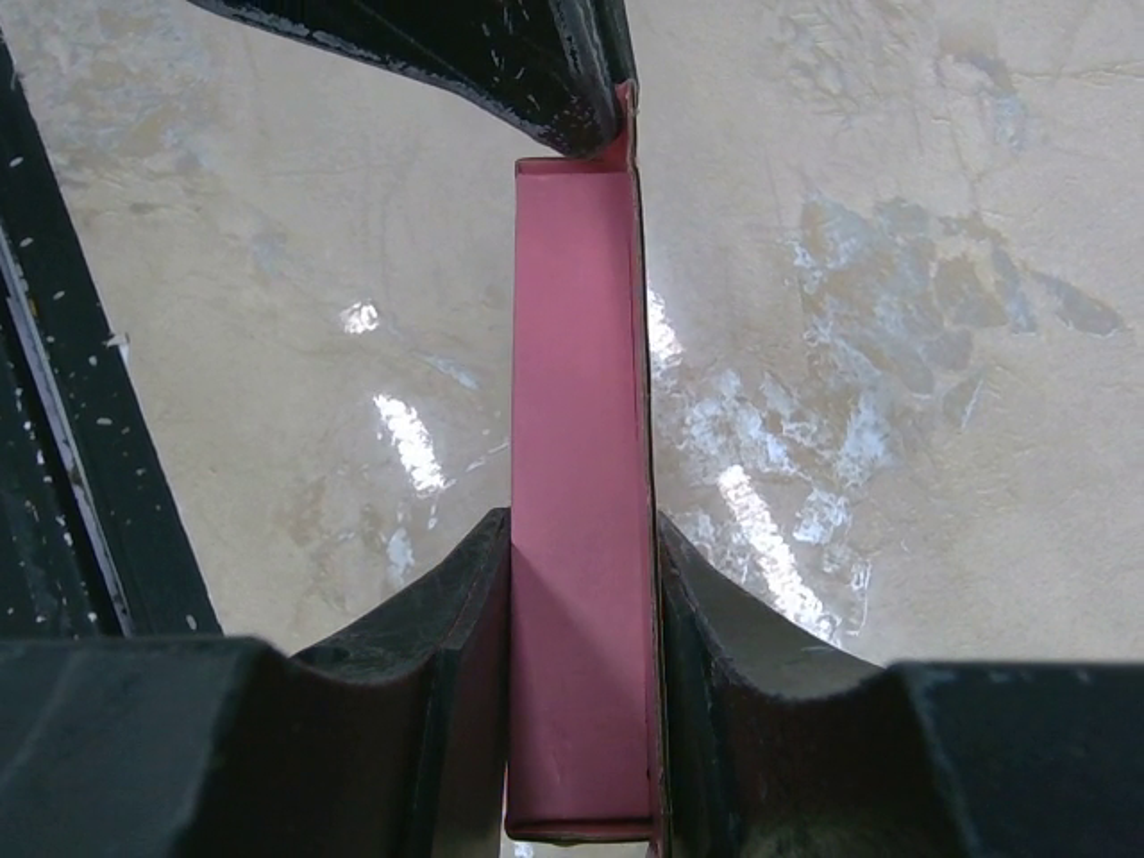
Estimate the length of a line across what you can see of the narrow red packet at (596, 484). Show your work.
True span: about 2.4 cm
Endpoints: (514, 483), (650, 485)
Span in the image = sqrt((650 - 514)^2 + (485 - 483)^2) = 136 px
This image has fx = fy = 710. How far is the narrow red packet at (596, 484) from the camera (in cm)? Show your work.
Distance = focal length * true span / span in the image = 710 * 2.4 / 136 = 12.5 cm
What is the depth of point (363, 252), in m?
0.274
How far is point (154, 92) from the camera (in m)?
0.295
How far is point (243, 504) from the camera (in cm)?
26.4
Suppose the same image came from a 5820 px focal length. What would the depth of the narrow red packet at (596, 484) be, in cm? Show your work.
Distance = focal length * true span / span in the image = 5820 * 2.4 / 136 = 102.7 cm
